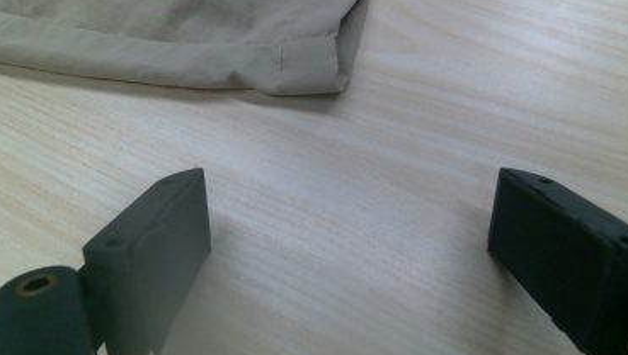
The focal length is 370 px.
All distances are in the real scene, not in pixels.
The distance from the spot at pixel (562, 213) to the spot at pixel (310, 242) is 0.08 m.
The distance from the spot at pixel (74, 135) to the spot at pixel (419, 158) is 0.14 m.
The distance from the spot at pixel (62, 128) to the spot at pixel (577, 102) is 0.21 m.
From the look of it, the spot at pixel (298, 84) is 0.15 m from the camera.
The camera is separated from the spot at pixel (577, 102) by 0.14 m.
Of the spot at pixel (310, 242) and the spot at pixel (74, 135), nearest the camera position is the spot at pixel (310, 242).
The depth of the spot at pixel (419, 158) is 0.14 m.
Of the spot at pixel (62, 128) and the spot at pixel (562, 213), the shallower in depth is the spot at pixel (562, 213).
